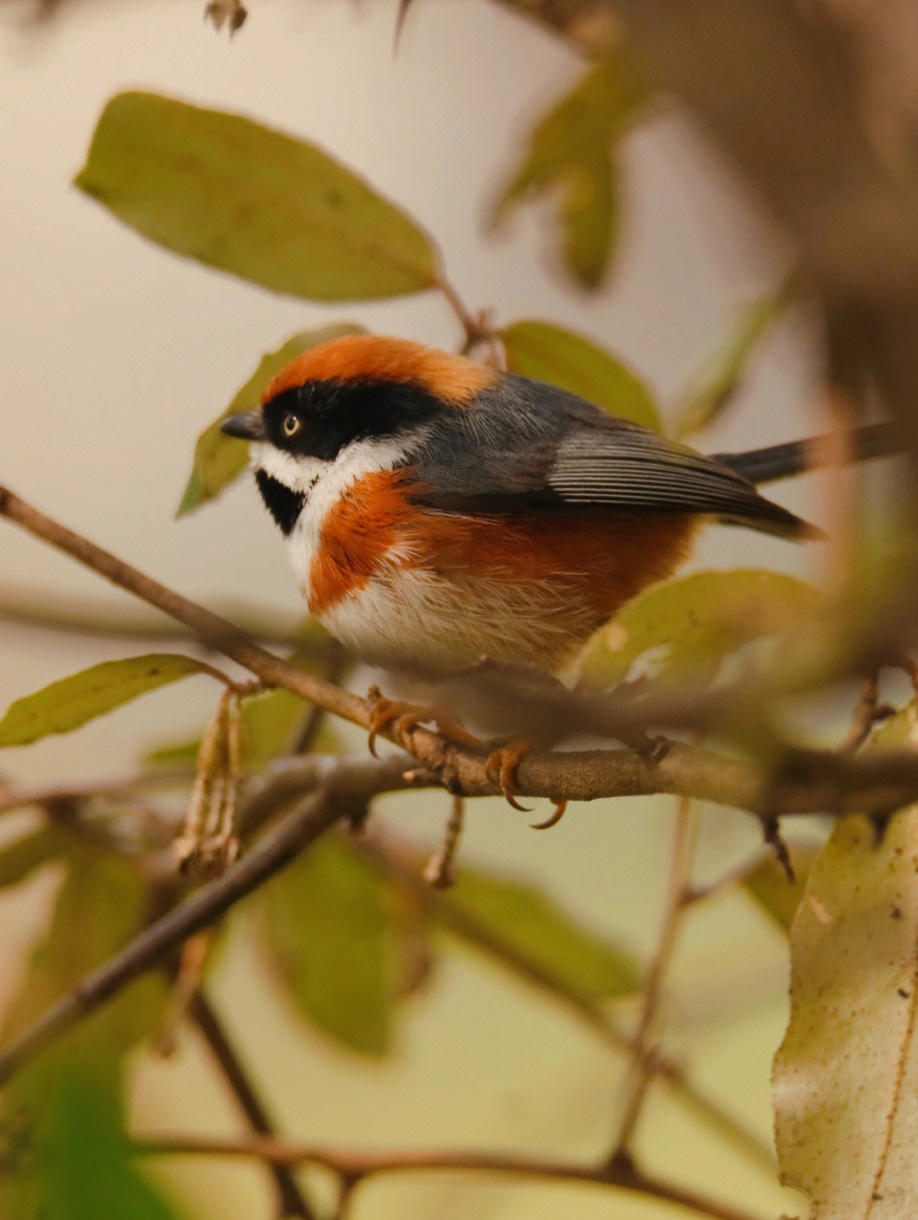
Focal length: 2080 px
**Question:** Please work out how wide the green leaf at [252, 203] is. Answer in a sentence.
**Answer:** I'd estimate 1.4 centimeters.

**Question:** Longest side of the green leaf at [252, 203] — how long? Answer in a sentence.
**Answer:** I'd guess 3.5 centimeters.

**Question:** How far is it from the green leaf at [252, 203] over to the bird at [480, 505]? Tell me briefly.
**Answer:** Approximately 3.9 centimeters.

